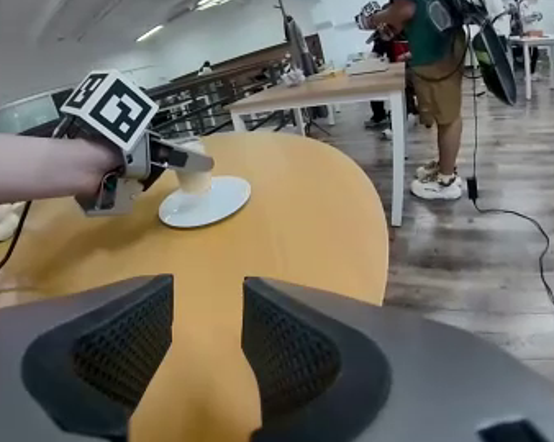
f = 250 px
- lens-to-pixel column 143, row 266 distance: 28 centimeters.
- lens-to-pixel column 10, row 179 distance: 15 centimeters.
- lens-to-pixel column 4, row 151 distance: 14 centimeters.
